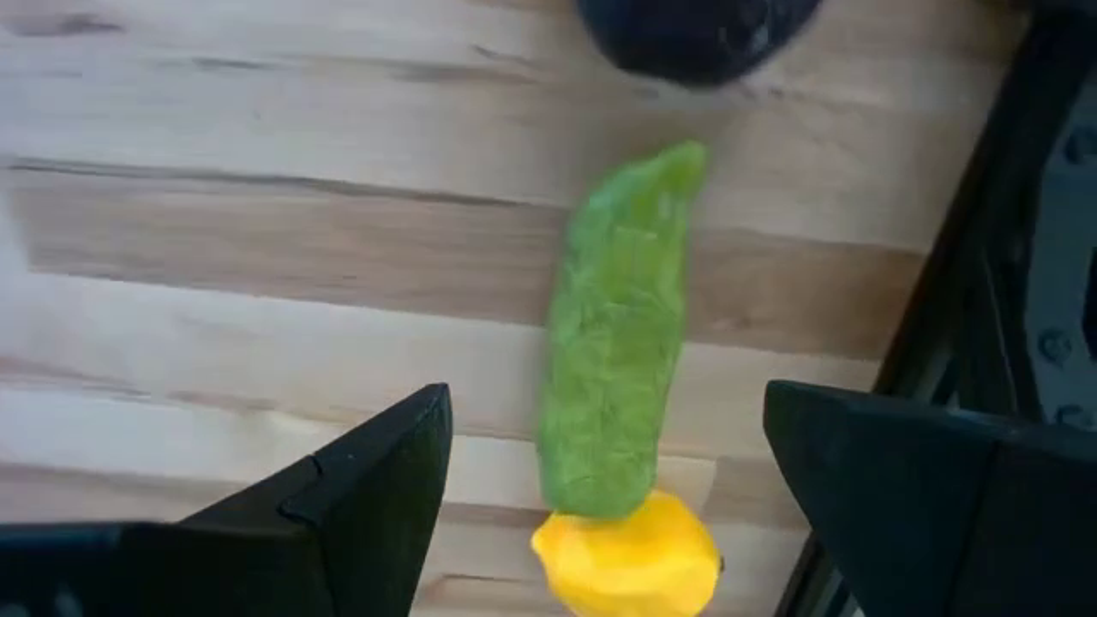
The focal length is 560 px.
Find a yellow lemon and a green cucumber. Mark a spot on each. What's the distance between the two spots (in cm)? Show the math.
Yellow lemon: pixel (626, 552), depth ~ 19.8 cm
Green cucumber: pixel (616, 336), depth ~ 15.6 cm
Gap across the image ~ 8.0 cm
Depth gap = 19.8 - 15.6 = 4.2 cm
Distance = sqrt(gap across the image**2 + depth gap**2) = sqrt(8.0**2 + 4.2**2) = 9.0 cm
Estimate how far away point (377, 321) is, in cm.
19.7
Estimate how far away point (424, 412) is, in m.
0.089
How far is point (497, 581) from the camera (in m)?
0.255
